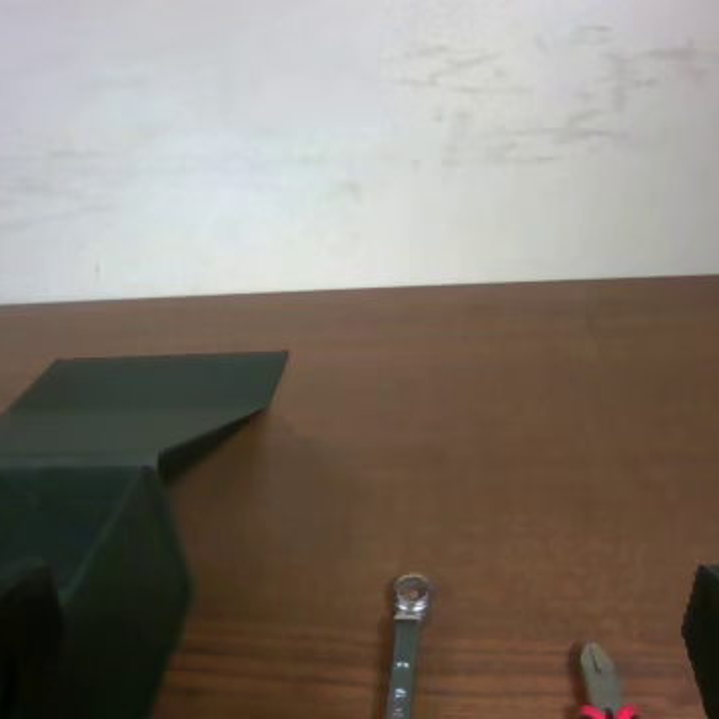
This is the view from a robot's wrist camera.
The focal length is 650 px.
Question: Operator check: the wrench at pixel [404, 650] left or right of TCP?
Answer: Easy: right.

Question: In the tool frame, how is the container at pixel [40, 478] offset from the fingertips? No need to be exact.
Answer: In the tool frame, the offset from the fingertips to the container at pixel [40, 478] is 6 in to the left, 4 in down and 7 in forward.

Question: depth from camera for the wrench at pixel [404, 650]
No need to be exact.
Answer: The camera is 12 in from the wrench at pixel [404, 650].

